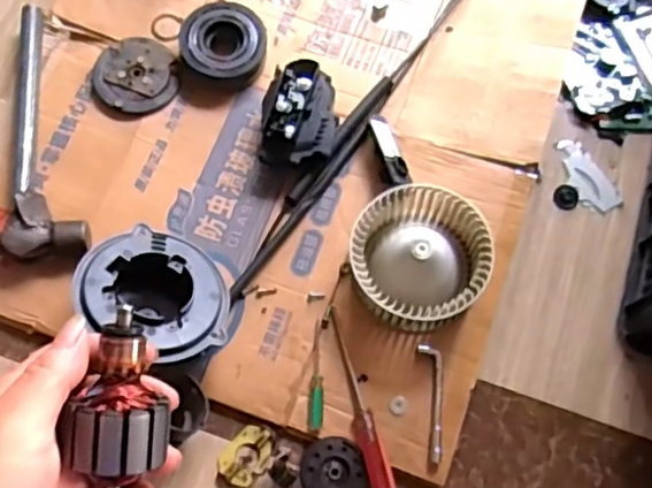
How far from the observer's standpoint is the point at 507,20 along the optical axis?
35.20 inches

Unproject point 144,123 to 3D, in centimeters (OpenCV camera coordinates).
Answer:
(-21.9, -14.4, 83.4)

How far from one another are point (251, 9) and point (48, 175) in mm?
330

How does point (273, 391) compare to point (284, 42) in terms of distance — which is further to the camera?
point (284, 42)

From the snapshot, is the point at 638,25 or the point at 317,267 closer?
the point at 317,267

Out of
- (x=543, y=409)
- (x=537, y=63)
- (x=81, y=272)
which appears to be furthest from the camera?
(x=537, y=63)

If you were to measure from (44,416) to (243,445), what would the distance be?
0.464 m

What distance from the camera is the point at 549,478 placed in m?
0.745

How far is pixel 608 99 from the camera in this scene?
0.871m

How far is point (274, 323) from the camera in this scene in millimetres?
759

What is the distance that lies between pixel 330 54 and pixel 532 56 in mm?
247

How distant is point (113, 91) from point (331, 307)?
0.374 meters

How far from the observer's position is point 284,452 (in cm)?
72.4

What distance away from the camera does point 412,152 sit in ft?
2.729

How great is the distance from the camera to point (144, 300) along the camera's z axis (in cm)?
74.1

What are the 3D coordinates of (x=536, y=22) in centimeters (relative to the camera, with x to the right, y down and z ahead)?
(26.0, -27.5, 88.7)

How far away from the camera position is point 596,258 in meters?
0.825

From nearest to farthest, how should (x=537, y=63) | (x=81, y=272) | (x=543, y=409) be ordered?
(x=81, y=272), (x=543, y=409), (x=537, y=63)

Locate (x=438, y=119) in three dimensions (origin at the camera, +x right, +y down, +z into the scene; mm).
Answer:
(135, -150, 852)

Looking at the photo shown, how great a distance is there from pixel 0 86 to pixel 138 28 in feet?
0.613

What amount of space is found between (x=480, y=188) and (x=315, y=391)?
0.972 ft

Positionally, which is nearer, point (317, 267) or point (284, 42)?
point (317, 267)

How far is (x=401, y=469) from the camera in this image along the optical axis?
72.5 centimetres
